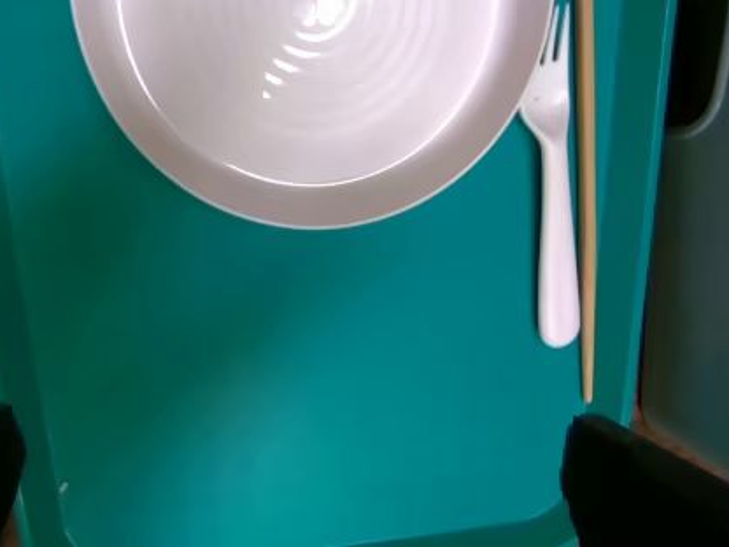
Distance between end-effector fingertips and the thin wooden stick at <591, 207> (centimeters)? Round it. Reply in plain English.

Straight-line range from the fingertips to the thin wooden stick at <591, 207>: 23 centimeters.

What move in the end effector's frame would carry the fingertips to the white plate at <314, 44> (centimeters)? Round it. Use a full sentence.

In the end effector's frame, the offset from the fingertips to the white plate at <314, 44> is 1 centimeter to the right, 4 centimeters up and 18 centimeters forward.

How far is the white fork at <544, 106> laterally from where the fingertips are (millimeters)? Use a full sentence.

The left/right displacement of the white fork at <544, 106> relative to the tool tip is 111 millimeters to the right.

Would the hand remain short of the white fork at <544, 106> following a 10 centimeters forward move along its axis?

yes

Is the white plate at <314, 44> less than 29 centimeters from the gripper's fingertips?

yes

